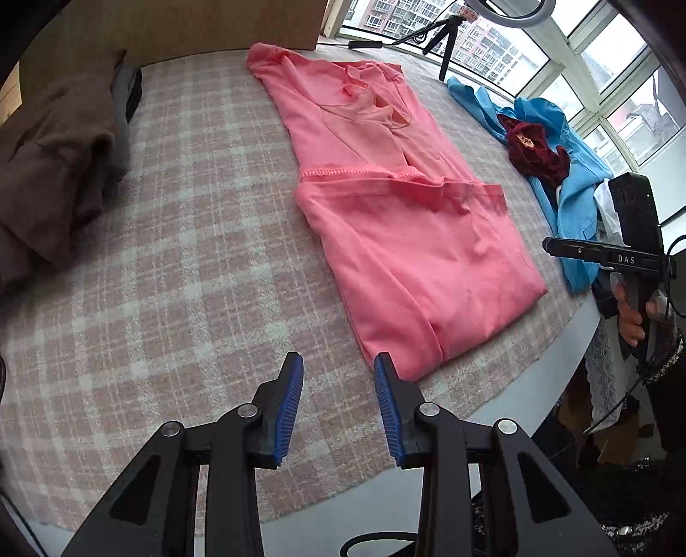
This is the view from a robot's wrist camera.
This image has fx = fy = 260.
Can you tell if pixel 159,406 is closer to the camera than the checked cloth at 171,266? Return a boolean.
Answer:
true
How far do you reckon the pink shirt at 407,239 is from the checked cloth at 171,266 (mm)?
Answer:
165
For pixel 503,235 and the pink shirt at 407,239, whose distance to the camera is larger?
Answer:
pixel 503,235
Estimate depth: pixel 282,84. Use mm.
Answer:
219
